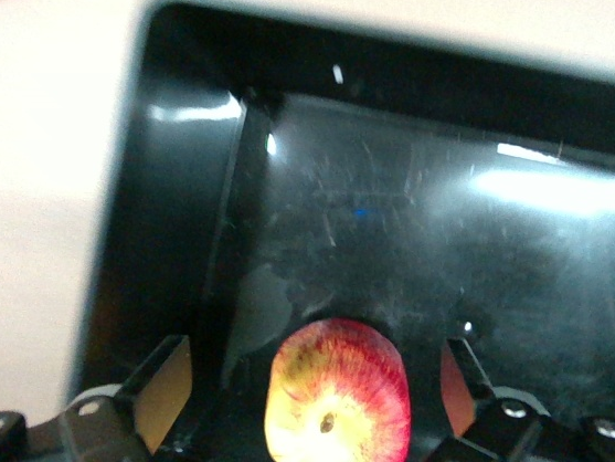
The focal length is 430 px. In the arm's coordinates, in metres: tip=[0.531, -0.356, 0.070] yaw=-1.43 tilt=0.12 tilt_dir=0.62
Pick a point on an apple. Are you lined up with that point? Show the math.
Apple: at (337, 396)
Going straight down, the gripper lands at: (322, 345)
Error right in the image ≈ 0.007 m
Error up in the image ≈ -0.017 m
Image right, in the arm's axes = (cos(yaw), sin(yaw)) = (cos(-1.43), sin(-1.43)) = (0.140, -0.990)
Image up, in the arm's axes = (-sin(yaw), cos(yaw)) = (0.990, 0.140)
Move = error right × image right + error up × image up = 0.007 × (0.140, -0.990) + (-0.017) × (0.990, 0.140) = (-0.016, -0.009) m
Goal = tip + move = (0.531, -0.356) + (-0.016, -0.009) = (0.515, -0.365) m
Distance to move = √((-0.016)² + (-0.009)²) = 0.018 m
Lined up (within 0.02 m)? 0.018 < 0.02, so yes
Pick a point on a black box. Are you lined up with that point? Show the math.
Black box: at (181, 219)
Going straight down, the gripper lands at: (322, 345)
Error right in the image ≈ -0.068 m
Error up in the image ≈ 0.056 m
Image right, in the arm's axes = (cos(yaw), sin(yaw)) = (cos(-1.43), sin(-1.43)) = (0.140, -0.990)
Image up, in the arm's axes = (-sin(yaw), cos(yaw)) = (0.990, 0.140)
Move = error right × image right + error up × image up = -0.068 × (0.140, -0.990) + 0.056 × (0.990, 0.140) = (0.046, 0.075) m
Goal = tip + move = (0.531, -0.356) + (0.046, 0.075) = (0.577, -0.281) m
Distance to move = √(0.046² + 0.075²) = 0.088 m
Lined up (within 0.02 m)? 0.088 ≥ 0.02, so no
